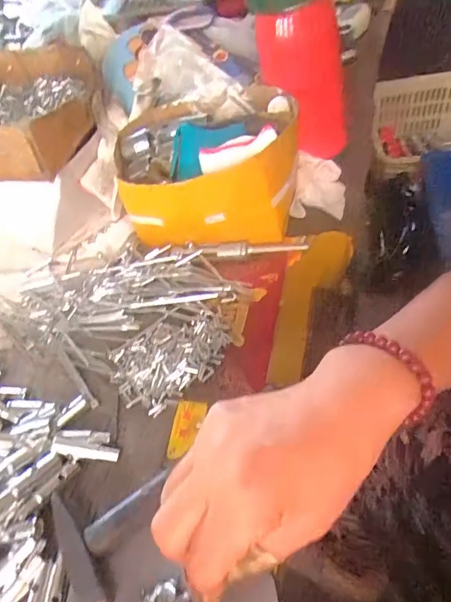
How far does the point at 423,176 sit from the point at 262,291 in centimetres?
68.4

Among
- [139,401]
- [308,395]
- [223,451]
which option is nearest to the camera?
[223,451]

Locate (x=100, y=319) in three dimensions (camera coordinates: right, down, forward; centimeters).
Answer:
(-12.0, 1.8, 42.8)

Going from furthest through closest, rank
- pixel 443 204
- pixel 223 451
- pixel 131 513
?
pixel 443 204 > pixel 131 513 > pixel 223 451

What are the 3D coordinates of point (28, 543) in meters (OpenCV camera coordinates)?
(-0.130, 0.159, 0.291)

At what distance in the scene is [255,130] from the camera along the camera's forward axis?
0.43 metres

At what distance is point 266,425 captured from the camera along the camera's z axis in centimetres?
23.5

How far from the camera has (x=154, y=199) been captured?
0.41m

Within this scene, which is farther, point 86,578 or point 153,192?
point 153,192

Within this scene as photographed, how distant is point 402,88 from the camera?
45.81 inches

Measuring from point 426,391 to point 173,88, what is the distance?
394mm

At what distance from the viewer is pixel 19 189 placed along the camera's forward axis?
1.648 ft

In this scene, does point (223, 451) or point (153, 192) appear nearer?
point (223, 451)

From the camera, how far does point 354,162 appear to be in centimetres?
87.0

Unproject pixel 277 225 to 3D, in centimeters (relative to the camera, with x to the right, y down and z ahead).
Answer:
(4.9, -7.1, 42.6)

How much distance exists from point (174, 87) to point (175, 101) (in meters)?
0.02

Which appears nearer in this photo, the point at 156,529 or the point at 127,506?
the point at 156,529

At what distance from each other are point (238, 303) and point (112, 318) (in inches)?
4.84

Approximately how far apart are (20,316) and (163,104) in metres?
0.27

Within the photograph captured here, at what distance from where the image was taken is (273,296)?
0.40 m

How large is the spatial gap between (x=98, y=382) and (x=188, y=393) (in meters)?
0.09

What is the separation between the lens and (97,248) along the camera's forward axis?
50.8 centimetres

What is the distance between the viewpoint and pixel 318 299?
386 mm
